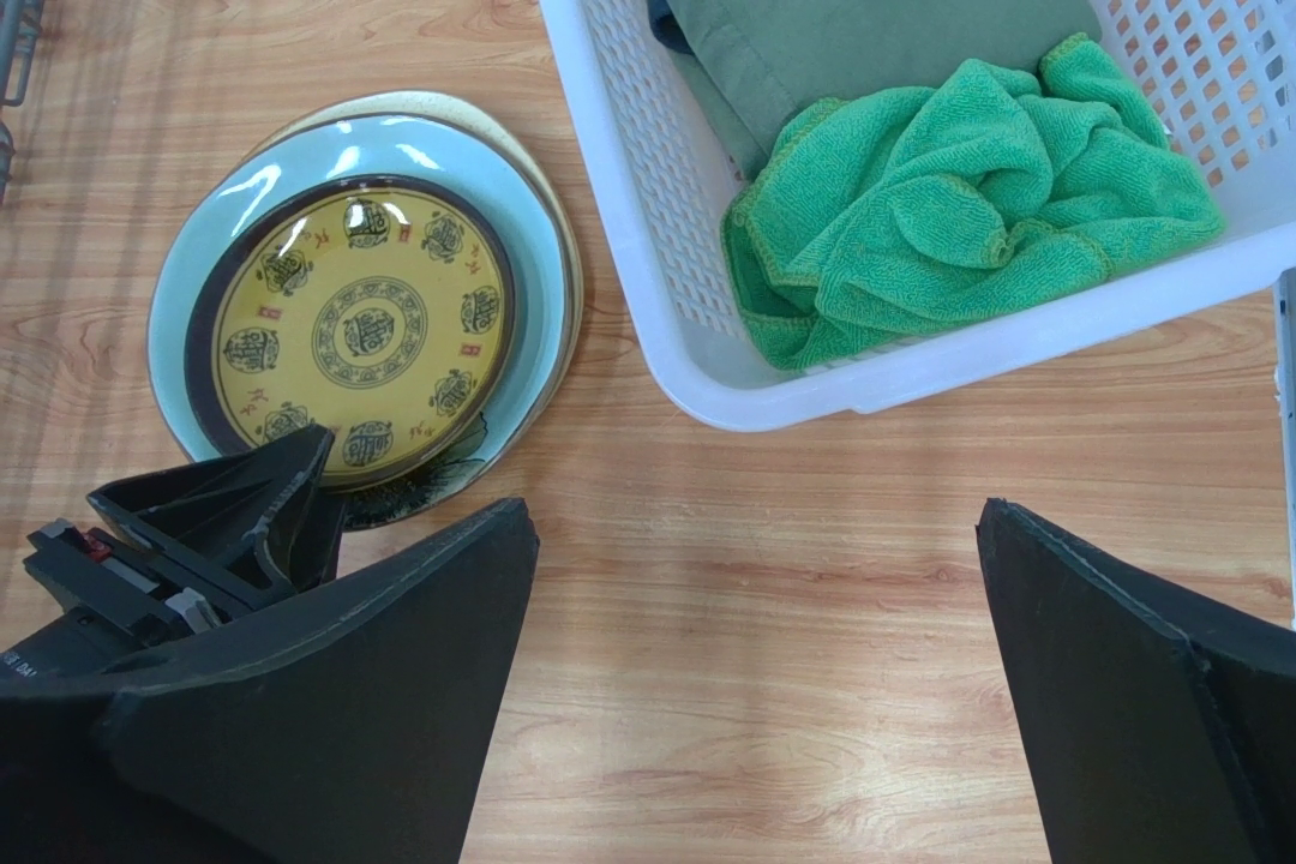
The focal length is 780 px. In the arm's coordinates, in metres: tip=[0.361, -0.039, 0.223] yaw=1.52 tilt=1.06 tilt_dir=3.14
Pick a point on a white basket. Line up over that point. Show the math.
White basket: at (1011, 360)
Where the gripper would land: (797, 545)
Error right in the picture ≈ 0.074 m
Error up in the picture ≈ 0.056 m
Picture right, in the arm's axes = (cos(yaw), sin(yaw)) = (cos(1.52), sin(1.52)) = (0.051, 0.999)
Picture up, in the arm's axes = (-sin(yaw), cos(yaw)) = (-0.999, 0.051)
Move = error right × picture right + error up × picture up = 0.074 × (0.051, 0.999) + 0.056 × (-0.999, 0.051) = (-0.052, 0.077) m
Target = tip + move = (0.361, -0.039) + (-0.052, 0.077) = (0.309, 0.038) m
Distance to move = √((-0.052)² + 0.077²) = 0.093 m
Lined up before the move (within 0.02 m)? 0.093 ≥ 0.02, so no
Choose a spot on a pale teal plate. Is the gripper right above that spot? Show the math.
Pale teal plate: at (175, 316)
Where the gripper would land: (797, 545)
Error right in the picture ≈ -0.285 m
Error up in the picture ≈ 0.105 m
Picture right, in the arm's axes = (cos(yaw), sin(yaw)) = (cos(1.52), sin(1.52)) = (0.051, 0.999)
Picture up, in the arm's axes = (-sin(yaw), cos(yaw)) = (-0.999, 0.051)
Move = error right × picture right + error up × picture up = -0.285 × (0.051, 0.999) + 0.105 × (-0.999, 0.051) = (-0.119, -0.279) m
Target = tip + move = (0.361, -0.039) + (-0.119, -0.279) = (0.242, -0.318) m
Distance to move = √((-0.119)² + (-0.279)²) = 0.303 m
Lined up (within 0.02 m)? 0.303 ≥ 0.02, so no
